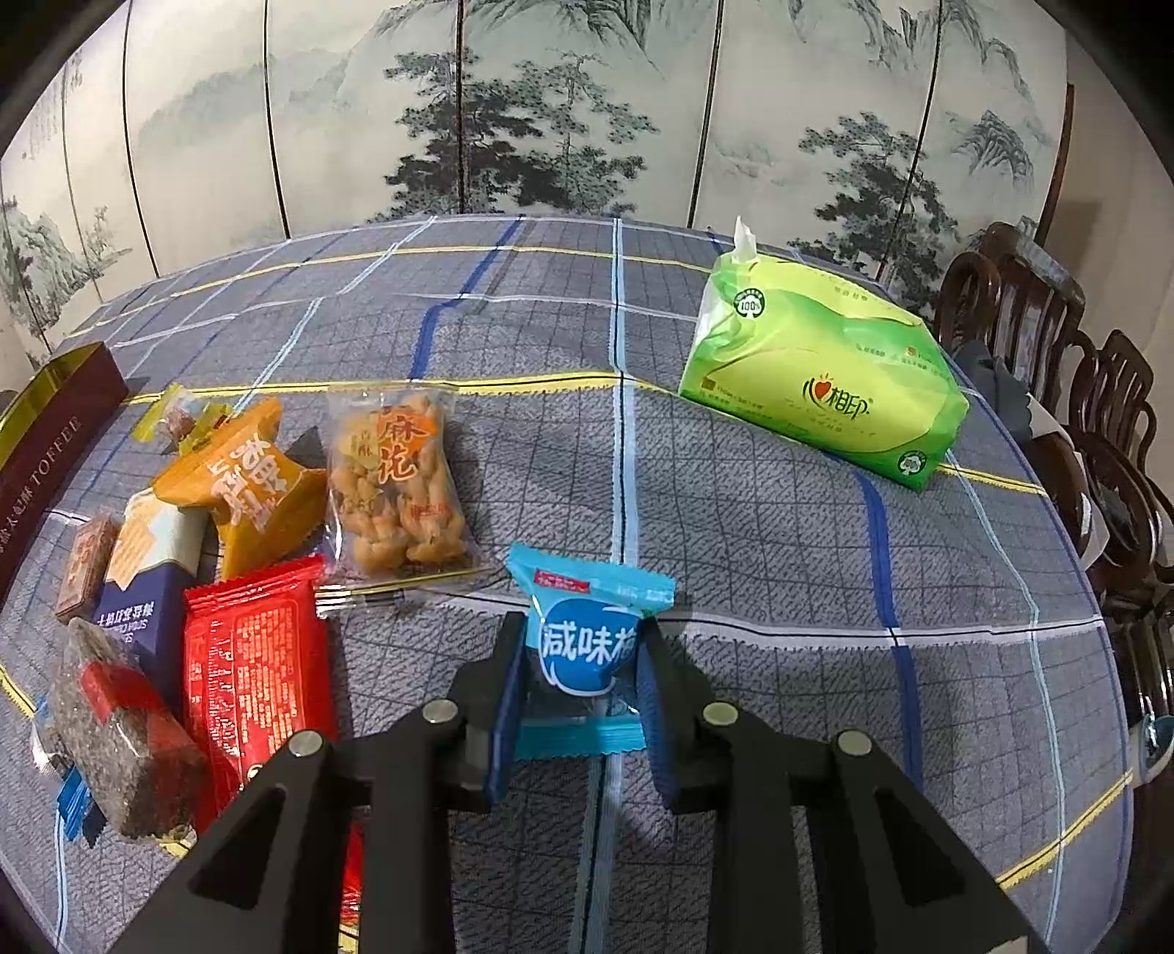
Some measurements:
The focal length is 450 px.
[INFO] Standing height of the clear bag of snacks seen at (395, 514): 1.0 inches
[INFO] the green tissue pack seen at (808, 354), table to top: 2.5 inches
